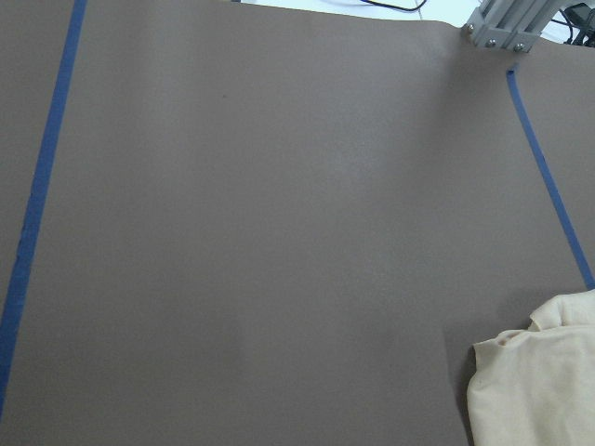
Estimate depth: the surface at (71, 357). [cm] 23.8 cm
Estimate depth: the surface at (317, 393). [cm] 25.5 cm
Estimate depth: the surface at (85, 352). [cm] 24.1 cm
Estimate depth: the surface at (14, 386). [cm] 22.7 cm
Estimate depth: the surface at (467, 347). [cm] 28.7 cm
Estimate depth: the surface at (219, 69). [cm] 35.6 cm
